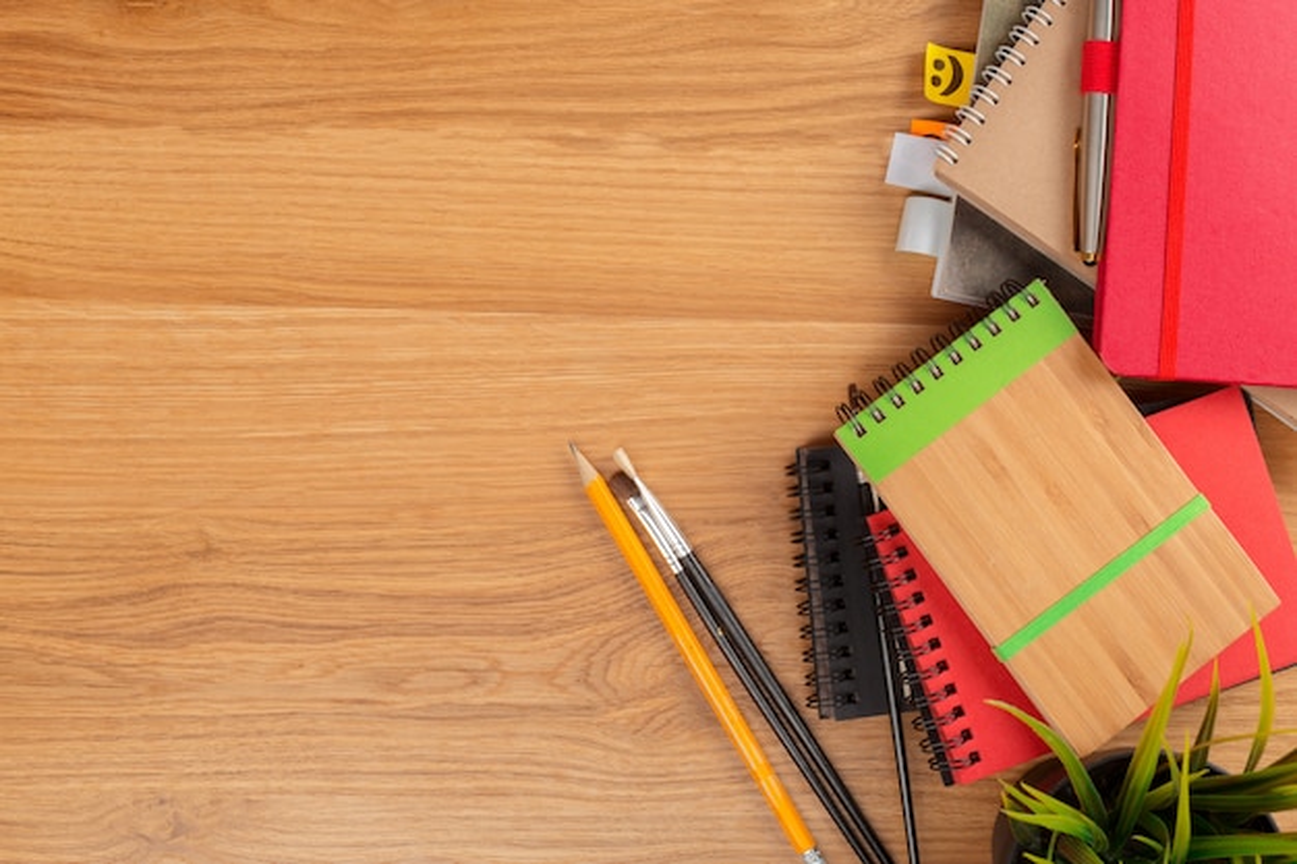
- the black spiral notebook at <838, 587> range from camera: 0.651 m
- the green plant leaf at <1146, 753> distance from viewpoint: 0.565 m
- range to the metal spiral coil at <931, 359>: 0.636 m
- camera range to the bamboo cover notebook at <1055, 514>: 0.626 m
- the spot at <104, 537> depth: 0.641 m
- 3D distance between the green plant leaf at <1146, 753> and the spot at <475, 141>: 0.318 m
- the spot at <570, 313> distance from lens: 0.650 m
